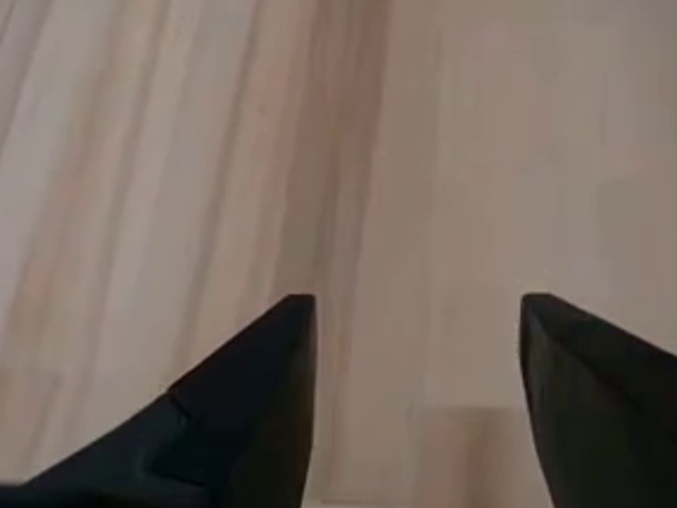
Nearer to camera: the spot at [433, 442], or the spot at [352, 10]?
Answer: spot at [433, 442]
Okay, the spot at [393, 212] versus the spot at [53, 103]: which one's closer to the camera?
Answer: spot at [393, 212]
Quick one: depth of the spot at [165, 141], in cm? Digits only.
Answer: 26.6
